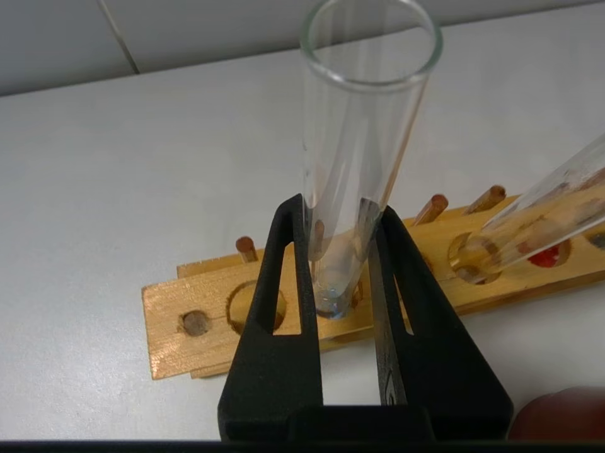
I want to know how far the wooden rack located at [174, 340] is from the camera. Answer in mm.
Answer: 149
I want to know how far the point at [399, 415] is from the camera. Answer in mm.
Answer: 61
I want to know how far the point at [196, 421] is from the camera. Answer in mm.
Answer: 219
